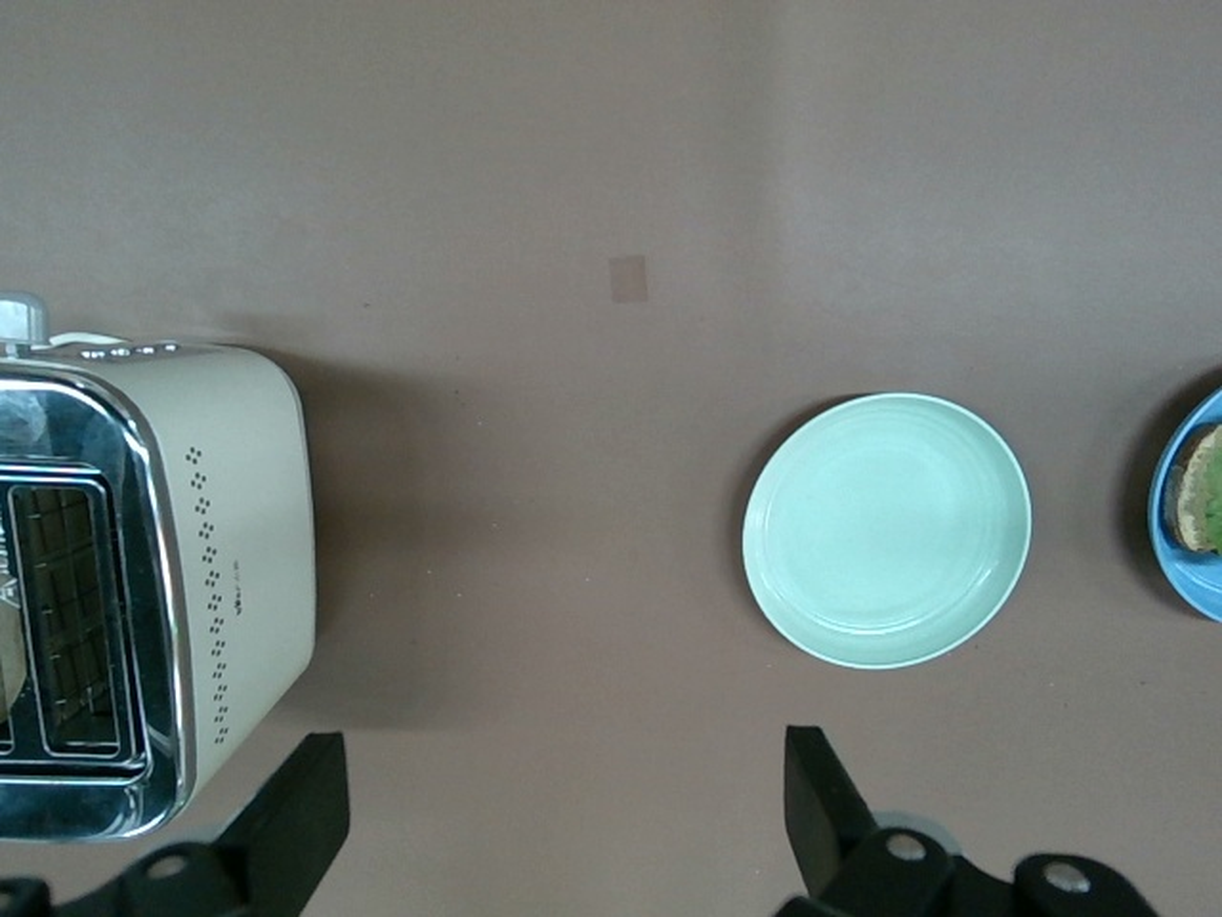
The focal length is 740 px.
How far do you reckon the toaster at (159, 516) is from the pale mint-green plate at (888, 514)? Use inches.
Best guess: 17.5 in.
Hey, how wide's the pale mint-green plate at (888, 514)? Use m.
Just about 0.198 m.
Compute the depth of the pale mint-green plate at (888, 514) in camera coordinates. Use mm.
Its depth is about 522 mm.
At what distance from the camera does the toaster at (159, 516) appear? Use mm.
Around 345 mm.
